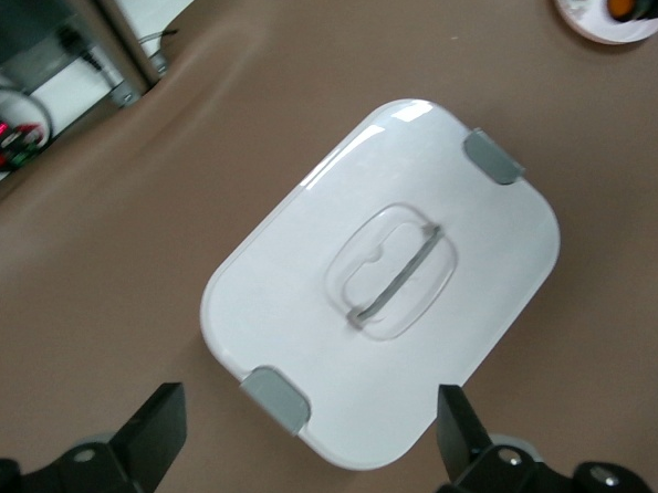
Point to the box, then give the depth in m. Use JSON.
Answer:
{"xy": [385, 280], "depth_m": 0.397}

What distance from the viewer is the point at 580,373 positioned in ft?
1.81

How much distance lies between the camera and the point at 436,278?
1.325 ft

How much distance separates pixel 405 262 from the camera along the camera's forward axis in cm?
40.1

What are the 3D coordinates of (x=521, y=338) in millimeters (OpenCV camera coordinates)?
(252, 121, 554)

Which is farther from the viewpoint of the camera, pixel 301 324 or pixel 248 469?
pixel 248 469

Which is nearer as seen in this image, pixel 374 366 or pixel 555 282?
pixel 374 366

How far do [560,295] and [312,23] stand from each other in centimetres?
50.8

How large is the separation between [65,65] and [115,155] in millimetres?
157

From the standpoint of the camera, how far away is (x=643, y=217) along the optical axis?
593 mm

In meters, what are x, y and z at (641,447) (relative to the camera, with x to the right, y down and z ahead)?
(0.406, 0.261, 0.543)

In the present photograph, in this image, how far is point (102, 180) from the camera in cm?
54.6

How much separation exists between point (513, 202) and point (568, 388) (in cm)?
29.3

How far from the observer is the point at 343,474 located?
1.690 ft

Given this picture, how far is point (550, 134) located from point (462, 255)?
0.32m

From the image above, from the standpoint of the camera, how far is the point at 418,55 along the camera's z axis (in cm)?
60.7

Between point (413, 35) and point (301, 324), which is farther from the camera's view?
point (413, 35)

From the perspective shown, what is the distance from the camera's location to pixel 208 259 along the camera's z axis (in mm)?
542
